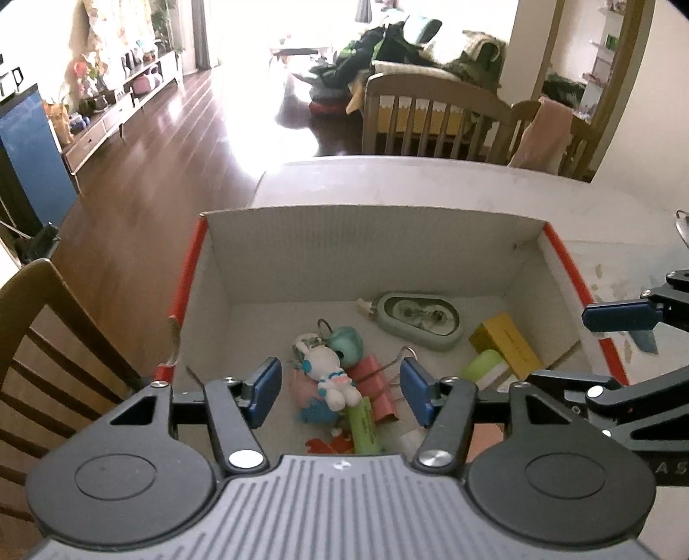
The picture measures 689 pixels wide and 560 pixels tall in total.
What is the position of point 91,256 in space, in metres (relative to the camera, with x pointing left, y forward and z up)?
(1.311, 1.317, 0.165)

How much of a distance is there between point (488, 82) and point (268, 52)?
2.260m

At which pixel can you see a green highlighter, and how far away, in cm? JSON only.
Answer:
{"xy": [364, 424], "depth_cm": 20.6}

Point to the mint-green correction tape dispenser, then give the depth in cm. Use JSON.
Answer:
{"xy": [417, 320], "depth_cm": 27.9}

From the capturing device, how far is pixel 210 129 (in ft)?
7.119

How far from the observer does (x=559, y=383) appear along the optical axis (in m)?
0.122

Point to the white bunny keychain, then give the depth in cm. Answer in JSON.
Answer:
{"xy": [332, 377], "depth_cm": 20.5}

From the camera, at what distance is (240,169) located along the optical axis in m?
1.811

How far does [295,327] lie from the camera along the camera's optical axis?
281mm

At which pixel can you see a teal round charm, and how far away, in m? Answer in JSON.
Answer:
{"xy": [345, 345], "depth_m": 0.238}

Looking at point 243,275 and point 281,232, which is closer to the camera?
point 281,232

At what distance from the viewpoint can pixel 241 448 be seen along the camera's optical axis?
63 mm

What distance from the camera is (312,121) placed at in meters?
2.256

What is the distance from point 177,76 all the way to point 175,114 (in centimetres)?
126.3

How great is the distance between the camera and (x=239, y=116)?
231.2 cm

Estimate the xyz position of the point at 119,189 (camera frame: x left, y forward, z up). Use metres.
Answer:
(1.439, 1.670, 0.635)

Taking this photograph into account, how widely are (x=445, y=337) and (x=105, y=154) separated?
2.888m

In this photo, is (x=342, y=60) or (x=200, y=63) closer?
(x=342, y=60)

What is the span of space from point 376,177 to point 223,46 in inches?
183.41

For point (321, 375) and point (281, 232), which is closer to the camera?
point (321, 375)

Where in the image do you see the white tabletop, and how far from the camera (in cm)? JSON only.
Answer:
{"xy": [431, 181], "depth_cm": 44.1}

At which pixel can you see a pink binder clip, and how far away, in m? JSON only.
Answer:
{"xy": [375, 388], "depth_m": 0.226}

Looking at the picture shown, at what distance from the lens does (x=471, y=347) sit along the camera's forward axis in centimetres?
27.6
